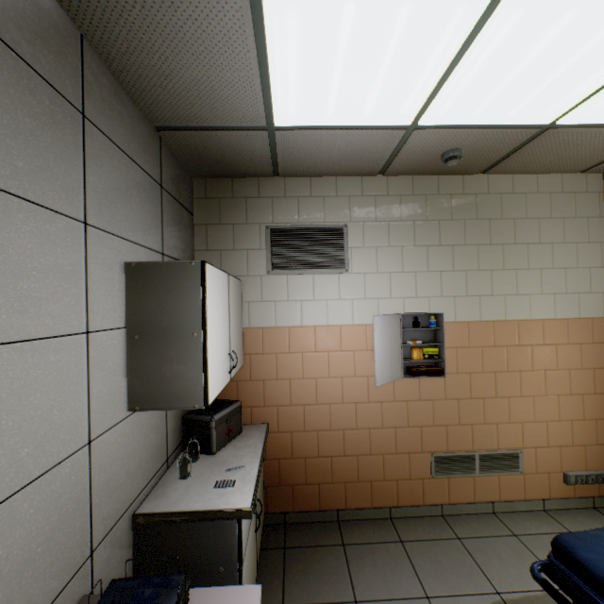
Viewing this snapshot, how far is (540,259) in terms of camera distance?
118 inches

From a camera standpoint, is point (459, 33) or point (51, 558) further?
point (459, 33)

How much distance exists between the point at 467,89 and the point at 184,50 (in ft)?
5.17

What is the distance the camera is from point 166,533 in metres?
1.62

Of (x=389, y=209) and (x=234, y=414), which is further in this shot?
(x=389, y=209)

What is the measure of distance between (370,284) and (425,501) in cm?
216

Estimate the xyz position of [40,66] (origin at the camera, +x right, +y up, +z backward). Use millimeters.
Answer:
(-973, 875, -1122)

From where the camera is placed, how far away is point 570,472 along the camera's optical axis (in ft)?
9.68

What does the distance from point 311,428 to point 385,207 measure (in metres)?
2.26

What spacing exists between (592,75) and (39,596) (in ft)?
11.5

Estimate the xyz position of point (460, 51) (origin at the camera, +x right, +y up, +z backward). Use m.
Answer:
(0.80, 1.26, -1.52)

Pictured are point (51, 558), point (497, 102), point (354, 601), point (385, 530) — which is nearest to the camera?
point (51, 558)

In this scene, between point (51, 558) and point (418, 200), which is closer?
point (51, 558)

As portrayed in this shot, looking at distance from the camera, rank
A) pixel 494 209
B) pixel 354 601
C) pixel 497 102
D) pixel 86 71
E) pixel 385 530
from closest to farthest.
pixel 86 71 → pixel 497 102 → pixel 354 601 → pixel 385 530 → pixel 494 209

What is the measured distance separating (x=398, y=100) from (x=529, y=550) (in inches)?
140

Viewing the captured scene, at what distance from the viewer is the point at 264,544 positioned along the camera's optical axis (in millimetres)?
2607

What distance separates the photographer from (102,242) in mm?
1467

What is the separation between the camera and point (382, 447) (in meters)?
2.91

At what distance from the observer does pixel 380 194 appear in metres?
2.95

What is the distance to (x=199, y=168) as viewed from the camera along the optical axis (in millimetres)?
2682

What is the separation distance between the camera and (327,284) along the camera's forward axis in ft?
9.56

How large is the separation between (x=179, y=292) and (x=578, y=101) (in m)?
2.72

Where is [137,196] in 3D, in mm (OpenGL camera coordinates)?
(-991, 633, -1816)
